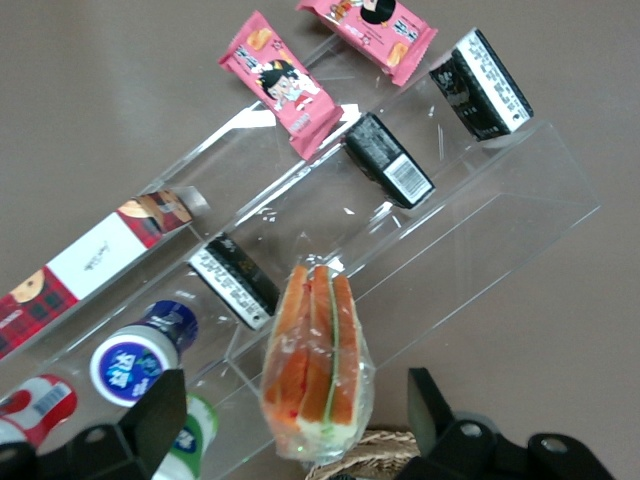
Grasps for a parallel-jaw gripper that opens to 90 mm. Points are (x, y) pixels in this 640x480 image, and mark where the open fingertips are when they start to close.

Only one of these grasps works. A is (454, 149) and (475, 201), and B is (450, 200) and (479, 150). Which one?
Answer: A

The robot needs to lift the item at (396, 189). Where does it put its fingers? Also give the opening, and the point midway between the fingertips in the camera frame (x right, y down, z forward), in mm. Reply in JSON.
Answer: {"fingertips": [[452, 160], [464, 203]], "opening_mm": 34, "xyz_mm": [102, -44, 291]}

